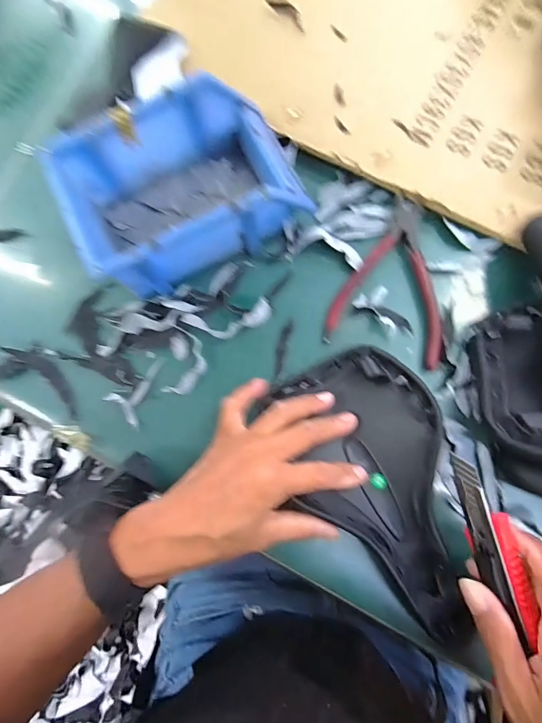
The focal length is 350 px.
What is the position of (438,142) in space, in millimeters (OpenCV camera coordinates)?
(148, -195, 314)

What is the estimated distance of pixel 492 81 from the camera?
1.064 feet

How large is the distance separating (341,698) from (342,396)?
0.648 ft

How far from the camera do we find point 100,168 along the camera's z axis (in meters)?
0.295

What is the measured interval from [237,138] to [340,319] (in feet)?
0.624

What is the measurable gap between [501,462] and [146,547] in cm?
26.6

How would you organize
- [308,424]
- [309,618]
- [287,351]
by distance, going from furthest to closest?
1. [309,618]
2. [287,351]
3. [308,424]

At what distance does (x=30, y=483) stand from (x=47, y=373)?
791mm

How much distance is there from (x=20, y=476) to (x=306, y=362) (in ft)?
3.201

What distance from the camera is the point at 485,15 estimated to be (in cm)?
34.1

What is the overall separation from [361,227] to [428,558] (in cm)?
27.5

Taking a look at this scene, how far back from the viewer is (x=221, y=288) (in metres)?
0.316

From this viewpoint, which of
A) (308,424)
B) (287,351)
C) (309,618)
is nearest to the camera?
(308,424)

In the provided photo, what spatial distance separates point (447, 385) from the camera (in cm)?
29.3

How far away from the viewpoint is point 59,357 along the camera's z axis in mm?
314

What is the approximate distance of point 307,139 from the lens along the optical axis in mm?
320

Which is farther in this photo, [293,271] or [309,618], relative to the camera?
[309,618]

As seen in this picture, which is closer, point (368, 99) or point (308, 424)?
point (308, 424)

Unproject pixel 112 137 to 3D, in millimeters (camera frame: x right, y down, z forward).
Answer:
(-124, -176, 278)

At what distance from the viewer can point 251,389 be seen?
0.289 meters

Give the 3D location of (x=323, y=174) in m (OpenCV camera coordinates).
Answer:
(0.049, -0.172, 0.326)

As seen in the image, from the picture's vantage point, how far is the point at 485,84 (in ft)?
1.062
